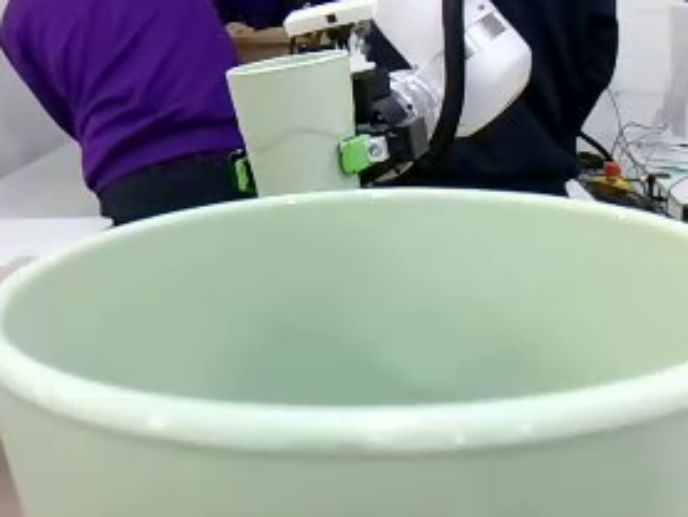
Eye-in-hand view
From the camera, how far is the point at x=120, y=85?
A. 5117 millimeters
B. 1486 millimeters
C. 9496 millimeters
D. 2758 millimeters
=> B. 1486 millimeters
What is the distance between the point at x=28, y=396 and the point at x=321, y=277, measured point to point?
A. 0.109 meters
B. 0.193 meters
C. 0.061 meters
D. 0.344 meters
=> C. 0.061 meters
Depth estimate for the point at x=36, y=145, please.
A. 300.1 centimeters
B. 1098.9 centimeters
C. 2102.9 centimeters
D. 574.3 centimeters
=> A. 300.1 centimeters
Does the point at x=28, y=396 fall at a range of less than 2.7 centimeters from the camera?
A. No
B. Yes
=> A. No
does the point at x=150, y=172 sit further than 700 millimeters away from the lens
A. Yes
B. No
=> A. Yes
